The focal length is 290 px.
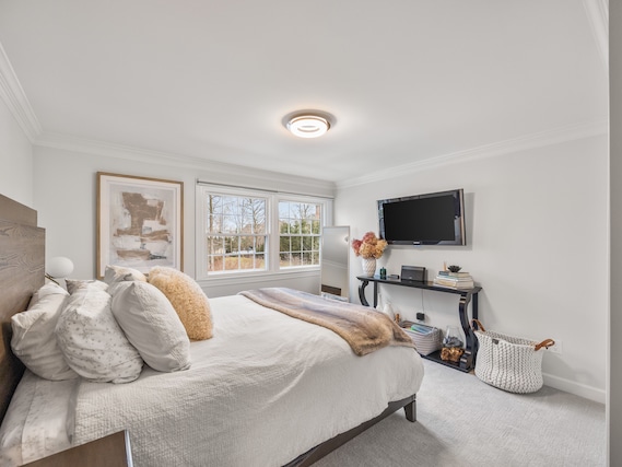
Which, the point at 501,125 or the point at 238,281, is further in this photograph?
the point at 238,281

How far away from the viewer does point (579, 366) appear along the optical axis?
2.70 m

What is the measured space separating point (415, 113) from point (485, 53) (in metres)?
0.76

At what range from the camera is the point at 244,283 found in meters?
4.07

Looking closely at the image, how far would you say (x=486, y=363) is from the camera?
9.33 ft

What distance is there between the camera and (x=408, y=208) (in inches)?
152

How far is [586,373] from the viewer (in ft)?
8.76

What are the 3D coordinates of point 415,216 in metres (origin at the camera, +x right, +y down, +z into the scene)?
(1.35, -0.23, 3.77)

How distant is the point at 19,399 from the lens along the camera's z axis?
1.08 meters

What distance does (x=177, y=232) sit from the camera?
11.3ft

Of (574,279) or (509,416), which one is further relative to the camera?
(574,279)

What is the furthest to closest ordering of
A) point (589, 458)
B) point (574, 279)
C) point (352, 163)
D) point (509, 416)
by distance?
point (352, 163) > point (574, 279) > point (509, 416) > point (589, 458)

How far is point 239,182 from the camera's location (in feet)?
13.3

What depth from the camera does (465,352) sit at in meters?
3.20

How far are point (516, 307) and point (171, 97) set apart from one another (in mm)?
3749

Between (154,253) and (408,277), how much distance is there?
318 centimetres

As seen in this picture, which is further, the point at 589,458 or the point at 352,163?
the point at 352,163

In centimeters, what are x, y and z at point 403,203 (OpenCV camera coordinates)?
(123, -40, 389)

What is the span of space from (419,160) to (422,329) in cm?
213

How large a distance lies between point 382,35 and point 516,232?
2.59 m

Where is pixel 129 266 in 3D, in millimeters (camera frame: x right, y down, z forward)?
(-2034, 367, 3095)

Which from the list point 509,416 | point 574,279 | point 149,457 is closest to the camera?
point 149,457

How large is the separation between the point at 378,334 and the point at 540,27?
6.23ft
